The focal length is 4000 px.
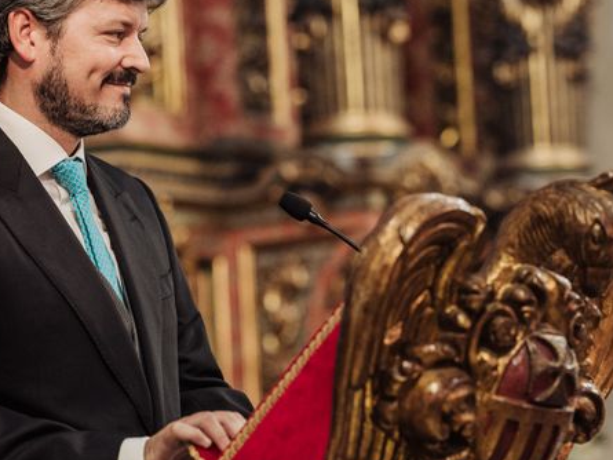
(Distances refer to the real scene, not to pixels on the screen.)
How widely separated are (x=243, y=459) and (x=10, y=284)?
46 centimetres

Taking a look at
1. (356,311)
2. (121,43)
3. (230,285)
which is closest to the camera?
(356,311)

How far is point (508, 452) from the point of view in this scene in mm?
4200

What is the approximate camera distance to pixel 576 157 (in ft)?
43.3

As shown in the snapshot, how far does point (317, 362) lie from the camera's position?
165 inches

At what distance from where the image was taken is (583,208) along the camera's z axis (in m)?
4.35

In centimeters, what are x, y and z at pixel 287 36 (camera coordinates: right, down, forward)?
(-6, -56, 1155)

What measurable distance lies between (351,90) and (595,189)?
7.05 m

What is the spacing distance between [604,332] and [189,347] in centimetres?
68

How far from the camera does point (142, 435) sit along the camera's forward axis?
184 inches

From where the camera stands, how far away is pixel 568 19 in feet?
43.1

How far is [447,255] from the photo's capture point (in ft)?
13.6

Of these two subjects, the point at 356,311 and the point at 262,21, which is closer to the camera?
the point at 356,311

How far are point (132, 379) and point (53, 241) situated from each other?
19cm

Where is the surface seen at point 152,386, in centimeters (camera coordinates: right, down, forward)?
(-18, 19, 475)

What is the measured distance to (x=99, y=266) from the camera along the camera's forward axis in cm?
482

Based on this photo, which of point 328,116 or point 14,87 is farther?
point 328,116

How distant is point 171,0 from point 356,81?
582mm

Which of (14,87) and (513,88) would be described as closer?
(14,87)

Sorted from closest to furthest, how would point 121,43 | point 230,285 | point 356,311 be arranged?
point 356,311 < point 121,43 < point 230,285

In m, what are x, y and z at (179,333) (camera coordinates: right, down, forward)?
(-0.17, 0.14, 5.31)

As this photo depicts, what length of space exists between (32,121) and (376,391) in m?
0.89

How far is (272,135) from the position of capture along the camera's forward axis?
1148 cm
